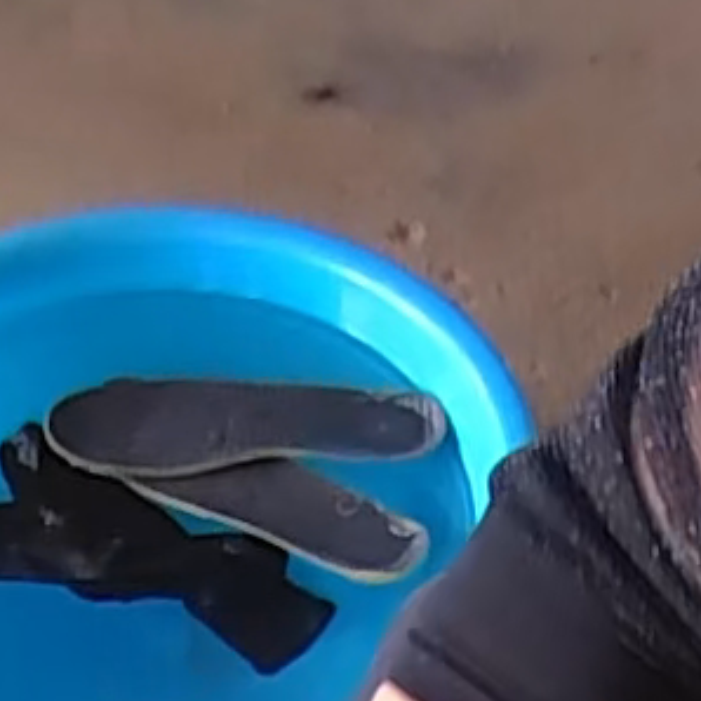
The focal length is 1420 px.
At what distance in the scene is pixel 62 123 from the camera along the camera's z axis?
1498 millimetres

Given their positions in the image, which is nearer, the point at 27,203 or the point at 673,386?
the point at 673,386

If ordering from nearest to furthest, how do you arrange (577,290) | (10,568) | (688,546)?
(688,546) < (10,568) < (577,290)

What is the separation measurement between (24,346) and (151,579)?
0.22 metres

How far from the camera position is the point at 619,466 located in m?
0.32

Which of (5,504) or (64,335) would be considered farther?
(64,335)

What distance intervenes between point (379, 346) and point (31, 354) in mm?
241

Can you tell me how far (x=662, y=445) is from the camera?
1.007 feet

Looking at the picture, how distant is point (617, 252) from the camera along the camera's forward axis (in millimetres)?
1356

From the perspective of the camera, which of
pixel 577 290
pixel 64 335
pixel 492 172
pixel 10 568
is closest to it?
pixel 10 568

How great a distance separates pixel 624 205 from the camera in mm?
1407

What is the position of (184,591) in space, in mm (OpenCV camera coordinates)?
(-102, 148, 865)

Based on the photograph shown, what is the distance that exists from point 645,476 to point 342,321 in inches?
26.91

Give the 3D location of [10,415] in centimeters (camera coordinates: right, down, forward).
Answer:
(-22.7, 4.3, 95.2)

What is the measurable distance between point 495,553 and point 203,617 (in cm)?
56.1

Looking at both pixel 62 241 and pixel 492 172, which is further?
pixel 492 172

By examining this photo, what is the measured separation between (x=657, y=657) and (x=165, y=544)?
1.900ft

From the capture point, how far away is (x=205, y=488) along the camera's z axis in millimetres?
904

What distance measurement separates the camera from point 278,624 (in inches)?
35.25

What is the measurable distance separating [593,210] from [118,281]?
55.2 cm

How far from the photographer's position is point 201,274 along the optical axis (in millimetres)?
1028

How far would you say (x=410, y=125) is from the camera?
1494 mm

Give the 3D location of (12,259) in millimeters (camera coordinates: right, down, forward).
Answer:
(-236, -63, 1006)
